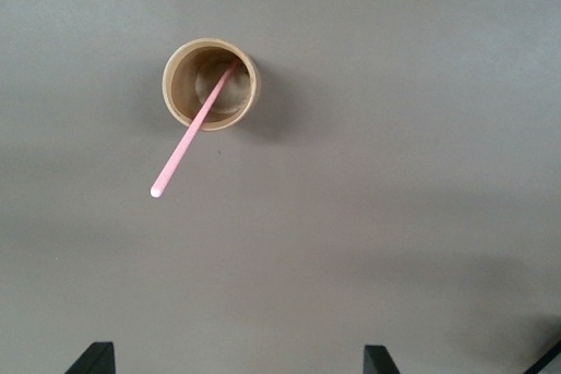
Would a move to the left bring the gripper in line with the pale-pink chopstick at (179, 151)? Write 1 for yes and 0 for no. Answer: 1
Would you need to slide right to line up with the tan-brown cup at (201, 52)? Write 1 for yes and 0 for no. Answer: 0
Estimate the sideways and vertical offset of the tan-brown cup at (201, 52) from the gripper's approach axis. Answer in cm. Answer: left 5.2 cm, up 17.1 cm
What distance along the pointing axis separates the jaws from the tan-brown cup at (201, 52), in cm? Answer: 25.4 cm
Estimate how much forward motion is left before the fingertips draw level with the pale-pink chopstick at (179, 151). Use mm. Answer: 190 mm
